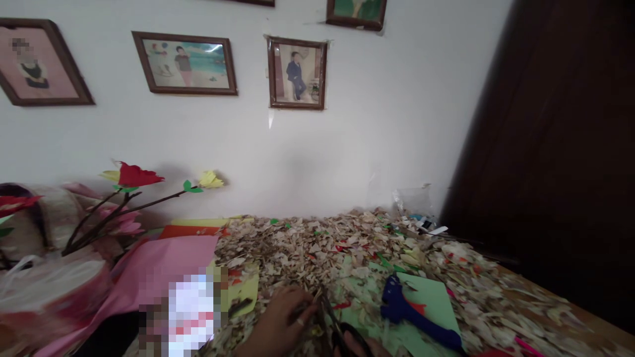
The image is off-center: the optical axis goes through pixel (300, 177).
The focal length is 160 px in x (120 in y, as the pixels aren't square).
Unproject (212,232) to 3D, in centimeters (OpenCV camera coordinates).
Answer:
(-28.4, 23.3, 50.6)

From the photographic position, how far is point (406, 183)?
612 mm

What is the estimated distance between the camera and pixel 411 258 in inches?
15.61

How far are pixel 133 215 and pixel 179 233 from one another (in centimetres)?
14.0

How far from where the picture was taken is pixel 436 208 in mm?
660

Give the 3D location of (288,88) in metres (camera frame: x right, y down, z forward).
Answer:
(-0.032, -0.319, 0.421)

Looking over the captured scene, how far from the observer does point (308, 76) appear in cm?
41.9

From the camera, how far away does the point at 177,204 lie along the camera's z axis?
0.540 m

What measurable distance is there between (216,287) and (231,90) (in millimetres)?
694

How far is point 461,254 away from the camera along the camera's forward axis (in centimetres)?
43.5

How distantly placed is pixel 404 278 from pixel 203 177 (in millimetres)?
617

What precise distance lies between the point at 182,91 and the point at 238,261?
1.862 feet

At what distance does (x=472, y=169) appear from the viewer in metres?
0.563

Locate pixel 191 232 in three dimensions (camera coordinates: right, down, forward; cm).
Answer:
(-34.4, 22.6, 49.3)

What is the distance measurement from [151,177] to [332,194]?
518mm

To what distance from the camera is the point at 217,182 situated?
441mm

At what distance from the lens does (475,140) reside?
1.759 feet

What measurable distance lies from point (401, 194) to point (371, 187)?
134mm
